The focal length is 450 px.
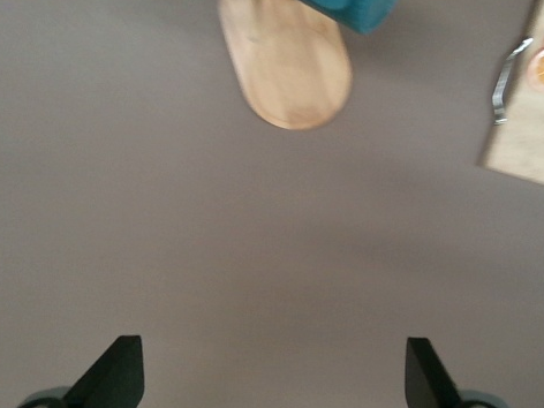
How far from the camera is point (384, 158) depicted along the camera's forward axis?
0.594 meters

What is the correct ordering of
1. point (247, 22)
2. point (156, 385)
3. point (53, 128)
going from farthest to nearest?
point (156, 385) → point (53, 128) → point (247, 22)

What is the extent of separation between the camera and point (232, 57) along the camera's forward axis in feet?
1.856

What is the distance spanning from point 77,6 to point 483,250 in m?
0.627

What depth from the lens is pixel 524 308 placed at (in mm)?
643

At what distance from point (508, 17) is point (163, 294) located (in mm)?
595

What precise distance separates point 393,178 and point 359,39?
0.615ft

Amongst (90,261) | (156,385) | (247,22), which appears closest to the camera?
(247,22)

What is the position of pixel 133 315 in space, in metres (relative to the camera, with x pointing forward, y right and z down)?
(0.642, -0.193, 0.156)

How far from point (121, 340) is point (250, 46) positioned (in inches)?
18.44

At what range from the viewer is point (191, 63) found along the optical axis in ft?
1.864

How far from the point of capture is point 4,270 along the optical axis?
626 millimetres

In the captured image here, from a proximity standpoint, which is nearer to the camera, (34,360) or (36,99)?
(36,99)

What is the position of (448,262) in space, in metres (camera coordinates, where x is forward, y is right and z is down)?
(0.627, 0.254, 0.084)

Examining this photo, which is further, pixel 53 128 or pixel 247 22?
pixel 53 128

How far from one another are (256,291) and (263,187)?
14.8 cm

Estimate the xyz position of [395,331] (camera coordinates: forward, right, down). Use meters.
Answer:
(0.649, 0.183, 0.187)

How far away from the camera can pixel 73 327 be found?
2.116 feet

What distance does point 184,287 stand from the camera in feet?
2.076

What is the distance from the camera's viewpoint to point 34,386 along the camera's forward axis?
26.18 inches

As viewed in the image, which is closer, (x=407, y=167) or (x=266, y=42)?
(x=266, y=42)

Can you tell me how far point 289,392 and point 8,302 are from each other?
415 mm

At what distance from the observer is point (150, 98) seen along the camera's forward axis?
0.577m
